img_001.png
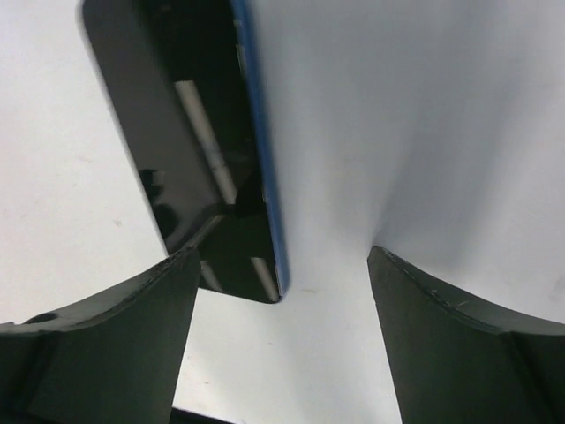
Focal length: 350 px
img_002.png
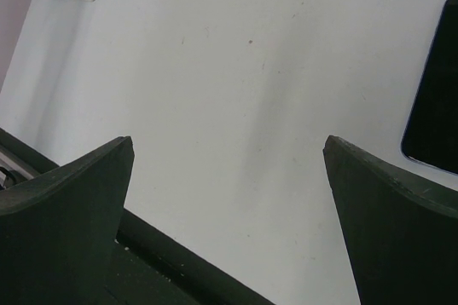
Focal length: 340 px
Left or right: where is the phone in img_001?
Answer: left
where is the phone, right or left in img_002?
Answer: right
